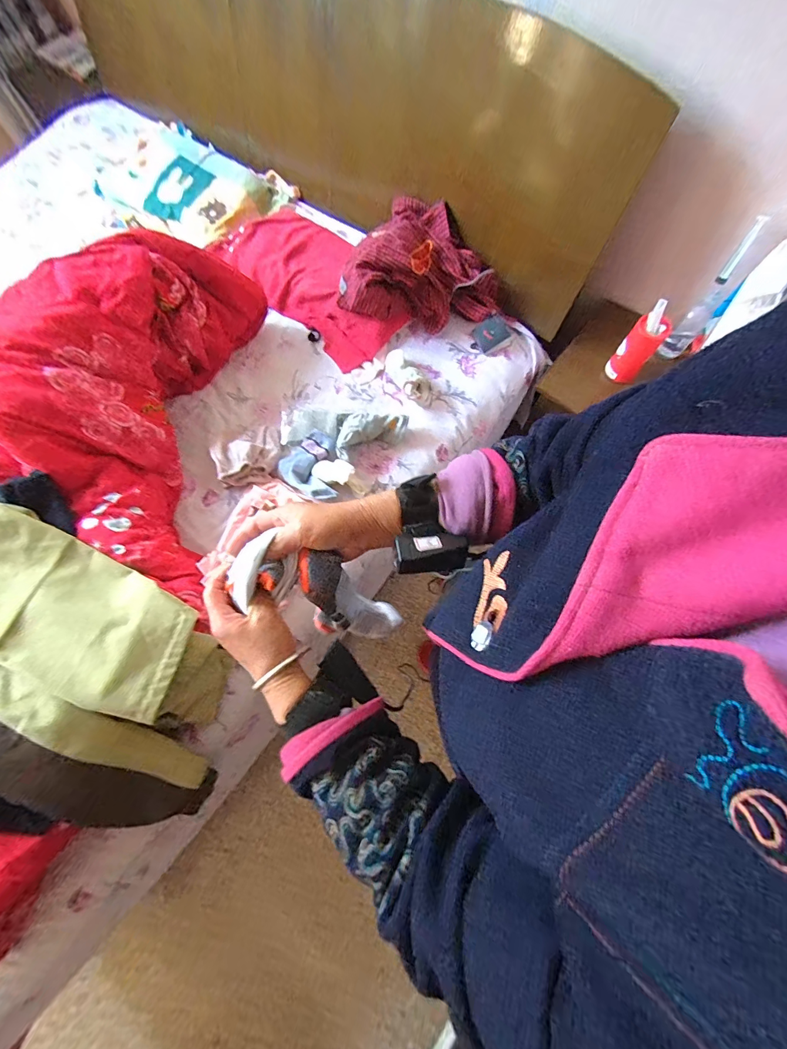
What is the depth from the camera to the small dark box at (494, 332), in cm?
97.3
